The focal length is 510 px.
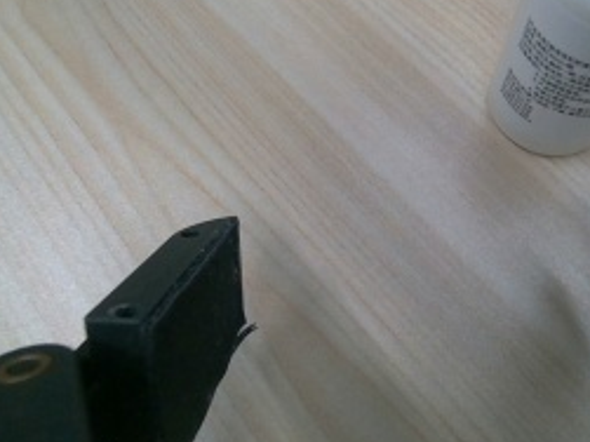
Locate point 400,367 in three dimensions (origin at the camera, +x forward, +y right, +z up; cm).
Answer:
(10.6, 2.3, -3.1)

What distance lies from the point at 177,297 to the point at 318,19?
0.315 feet

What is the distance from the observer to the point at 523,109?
105mm

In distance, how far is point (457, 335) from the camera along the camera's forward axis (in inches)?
4.20

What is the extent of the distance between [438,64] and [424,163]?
0.094 ft

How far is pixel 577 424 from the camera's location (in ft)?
0.320

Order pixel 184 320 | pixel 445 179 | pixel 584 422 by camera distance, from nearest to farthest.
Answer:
pixel 184 320
pixel 584 422
pixel 445 179

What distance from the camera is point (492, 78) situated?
0.116 m

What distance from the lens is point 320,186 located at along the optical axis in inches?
4.80

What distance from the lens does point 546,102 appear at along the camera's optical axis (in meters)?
0.098

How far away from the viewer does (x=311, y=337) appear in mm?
111

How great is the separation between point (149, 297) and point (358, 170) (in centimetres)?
6.7

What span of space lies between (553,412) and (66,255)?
112mm

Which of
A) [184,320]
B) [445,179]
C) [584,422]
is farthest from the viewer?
[445,179]

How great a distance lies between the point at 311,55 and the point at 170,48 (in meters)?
0.038

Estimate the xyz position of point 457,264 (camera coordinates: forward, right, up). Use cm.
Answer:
(11.1, 3.7, -1.0)

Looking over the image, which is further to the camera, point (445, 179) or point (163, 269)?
point (445, 179)

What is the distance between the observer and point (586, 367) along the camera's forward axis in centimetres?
10.0

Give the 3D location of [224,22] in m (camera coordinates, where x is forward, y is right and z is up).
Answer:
(0.141, -0.019, 0.054)

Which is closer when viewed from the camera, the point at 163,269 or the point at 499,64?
the point at 163,269

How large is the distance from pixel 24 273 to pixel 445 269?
0.312ft

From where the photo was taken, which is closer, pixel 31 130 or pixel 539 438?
pixel 539 438

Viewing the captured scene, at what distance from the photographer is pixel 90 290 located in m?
0.122
